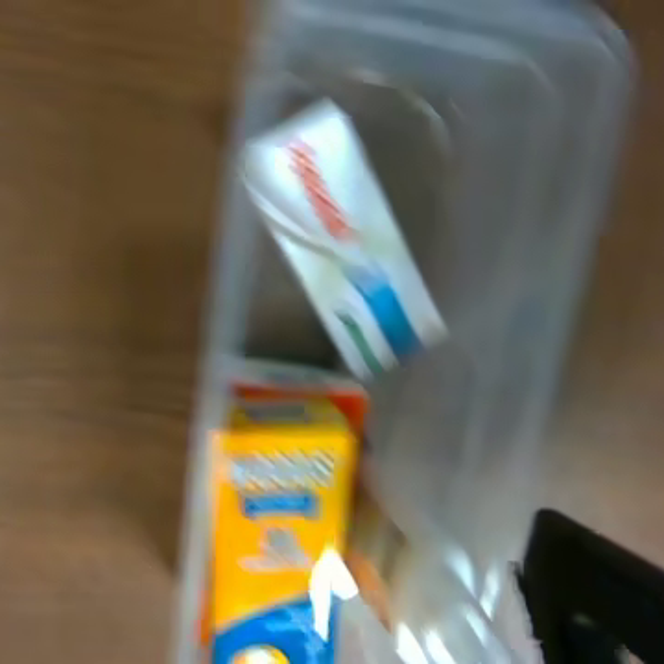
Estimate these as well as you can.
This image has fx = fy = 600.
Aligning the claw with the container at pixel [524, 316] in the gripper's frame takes 157 mm right and 67 mm down.
